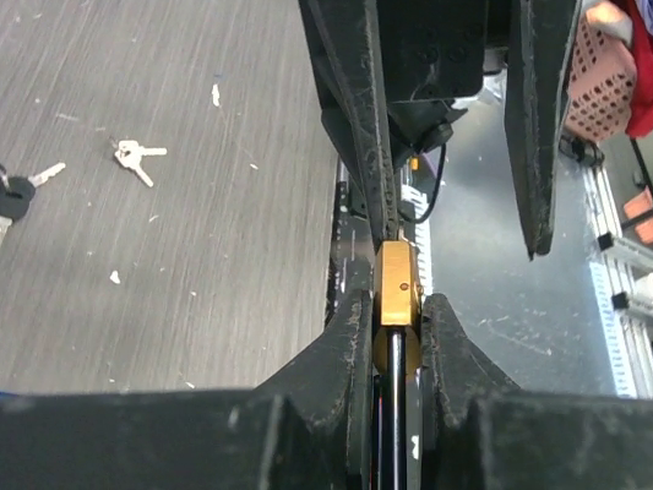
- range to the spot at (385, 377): 12 cm
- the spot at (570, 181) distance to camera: 89 cm
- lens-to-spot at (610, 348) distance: 74 cm
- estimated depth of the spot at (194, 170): 53 cm
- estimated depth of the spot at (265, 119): 60 cm
